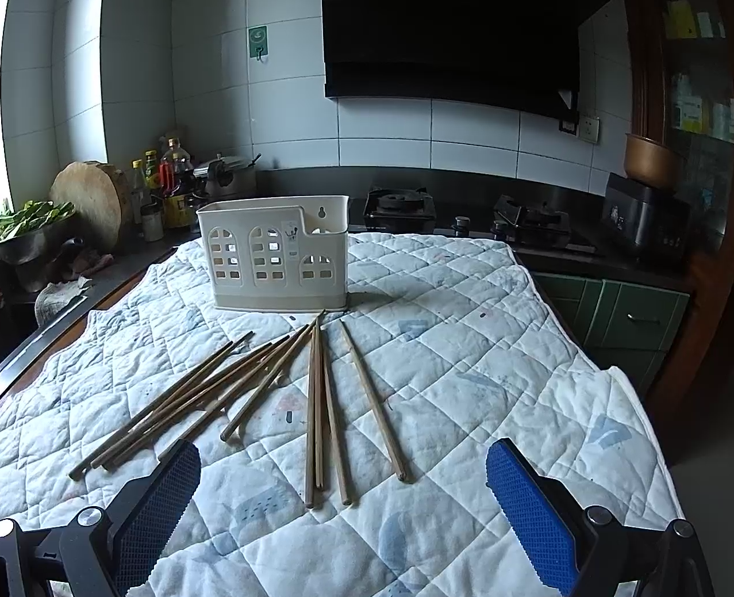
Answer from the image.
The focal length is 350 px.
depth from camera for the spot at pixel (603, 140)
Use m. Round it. 1.07m.
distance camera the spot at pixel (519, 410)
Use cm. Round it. 30cm.
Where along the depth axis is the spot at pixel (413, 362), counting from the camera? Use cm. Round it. 37cm.
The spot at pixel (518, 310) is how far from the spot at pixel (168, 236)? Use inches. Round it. 37in.
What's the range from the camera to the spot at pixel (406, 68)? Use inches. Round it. 39in.
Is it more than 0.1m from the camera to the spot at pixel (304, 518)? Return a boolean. True
